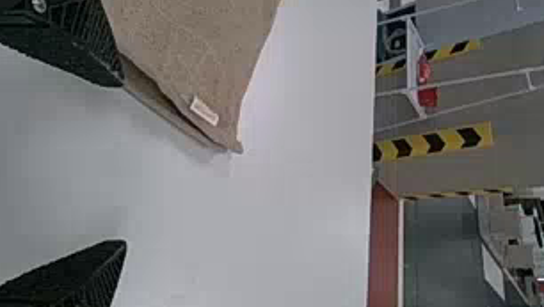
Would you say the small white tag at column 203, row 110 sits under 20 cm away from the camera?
no

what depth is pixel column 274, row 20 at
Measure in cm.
43.8 cm

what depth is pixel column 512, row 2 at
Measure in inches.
90.9 in

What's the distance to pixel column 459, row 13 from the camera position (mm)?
2487 mm

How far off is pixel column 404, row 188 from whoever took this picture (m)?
2.893 m

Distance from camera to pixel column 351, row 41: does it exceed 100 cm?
no

